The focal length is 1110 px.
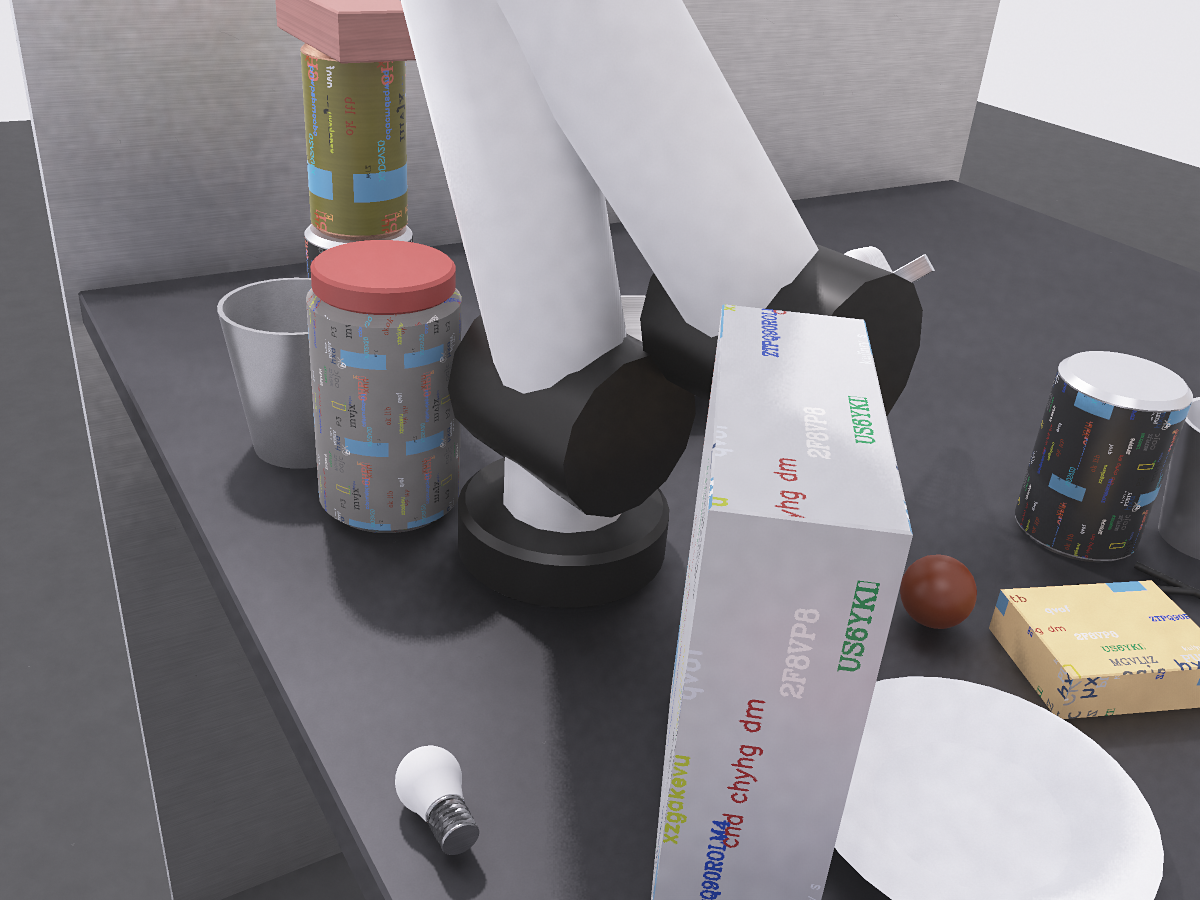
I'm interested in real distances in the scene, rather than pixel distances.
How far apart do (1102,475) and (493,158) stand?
1.313 ft

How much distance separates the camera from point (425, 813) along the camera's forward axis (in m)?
0.452

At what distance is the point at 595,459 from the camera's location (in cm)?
55.6

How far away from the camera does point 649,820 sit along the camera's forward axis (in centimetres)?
47.7

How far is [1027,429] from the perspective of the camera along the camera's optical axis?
2.697 ft

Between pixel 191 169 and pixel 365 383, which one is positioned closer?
pixel 365 383

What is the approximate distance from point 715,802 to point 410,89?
78.8 cm

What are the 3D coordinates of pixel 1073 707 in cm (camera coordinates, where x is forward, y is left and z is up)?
(54.6, -23.2, -12.6)

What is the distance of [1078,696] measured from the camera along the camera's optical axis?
1.781ft

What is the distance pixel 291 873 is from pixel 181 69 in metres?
0.951

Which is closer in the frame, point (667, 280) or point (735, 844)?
point (735, 844)

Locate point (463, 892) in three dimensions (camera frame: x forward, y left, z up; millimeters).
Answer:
(439, 54, -174)

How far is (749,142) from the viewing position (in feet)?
1.551

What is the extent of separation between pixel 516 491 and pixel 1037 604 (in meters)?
0.281

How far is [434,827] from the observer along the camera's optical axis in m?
0.448

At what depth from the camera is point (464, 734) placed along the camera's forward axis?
513 millimetres
